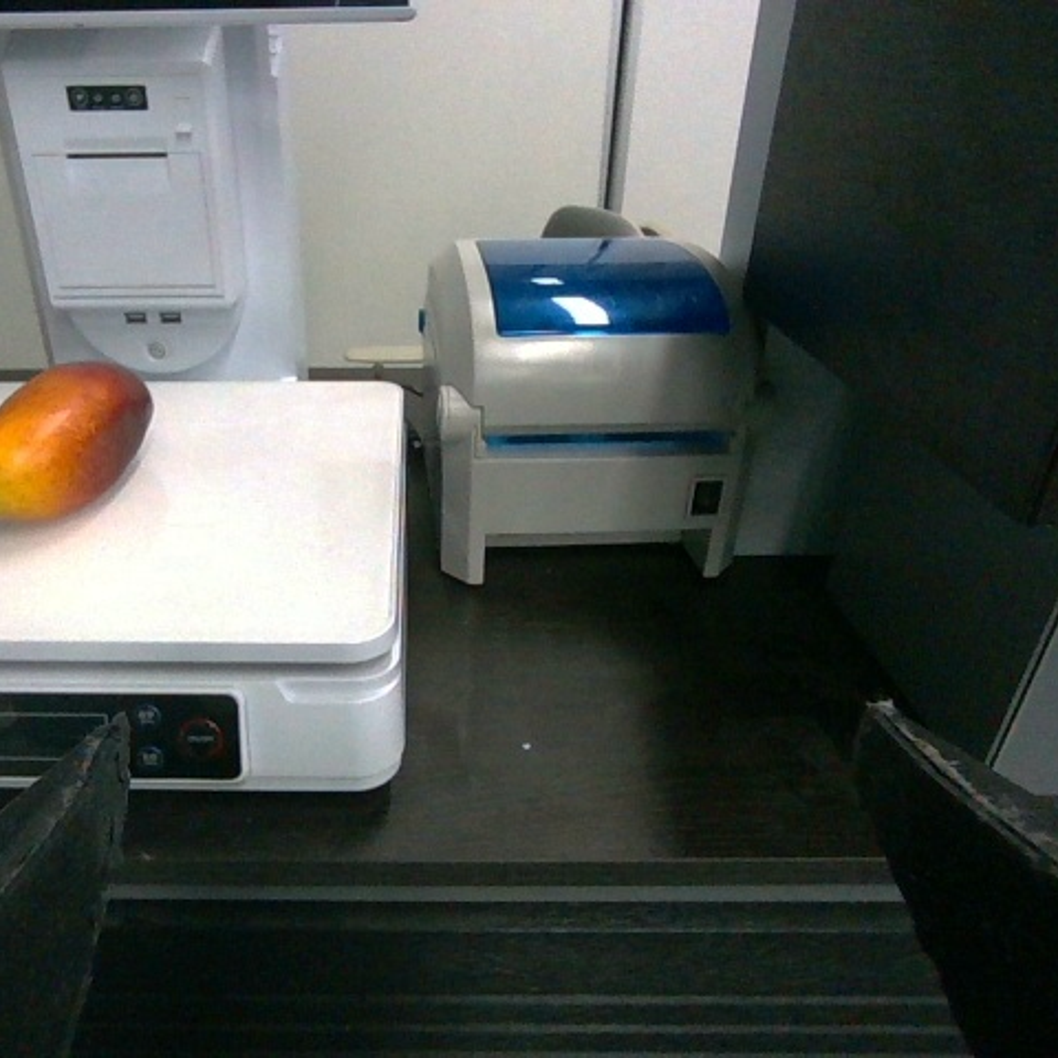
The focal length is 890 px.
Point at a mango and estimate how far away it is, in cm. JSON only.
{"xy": [62, 439], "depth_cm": 39.1}
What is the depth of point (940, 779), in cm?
8.4
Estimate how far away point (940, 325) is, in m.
0.296
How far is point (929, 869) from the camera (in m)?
0.087
